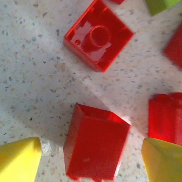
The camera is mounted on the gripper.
camera-to-pixel (173, 71) distance (inches) ... 5
distance pixel (136, 7) to the table near (13, 75) (inches) ... 4
depth at pixel (100, 102) (inches) ... 5
the table near (13, 75) depth from viewpoint (inches) ... 4
depth reading for pixel (130, 57) (inches) ... 5
measured depth of pixel (136, 7) (inches) ... 4
